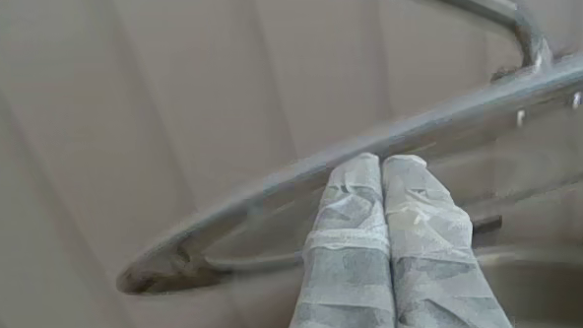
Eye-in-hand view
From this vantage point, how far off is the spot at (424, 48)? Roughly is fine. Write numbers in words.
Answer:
forty-three centimetres
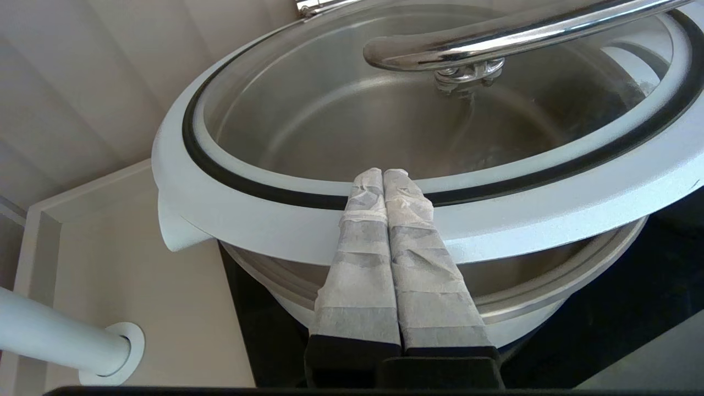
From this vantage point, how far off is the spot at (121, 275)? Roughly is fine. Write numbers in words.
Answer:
thirty-six centimetres
